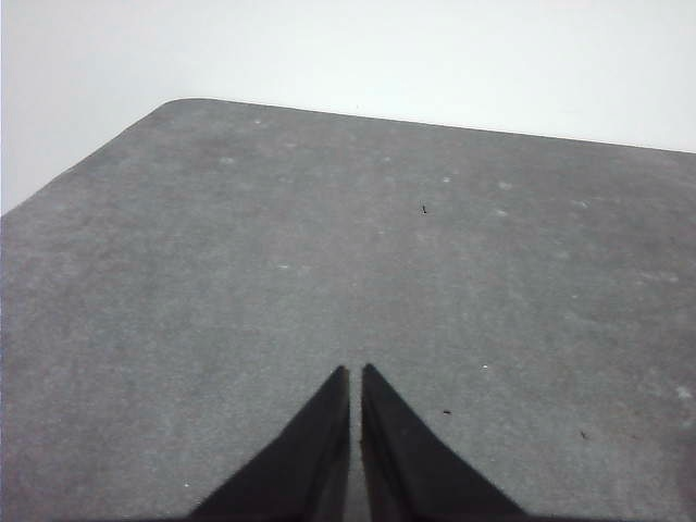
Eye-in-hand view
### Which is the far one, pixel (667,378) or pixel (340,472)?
Pixel (667,378)

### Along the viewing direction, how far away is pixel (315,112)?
70.7 cm

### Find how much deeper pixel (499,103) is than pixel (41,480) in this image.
47.3 cm

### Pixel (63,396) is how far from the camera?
25.7 cm

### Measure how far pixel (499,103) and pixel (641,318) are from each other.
41.9 cm

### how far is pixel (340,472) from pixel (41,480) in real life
18.5 cm

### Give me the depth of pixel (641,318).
36.4 cm

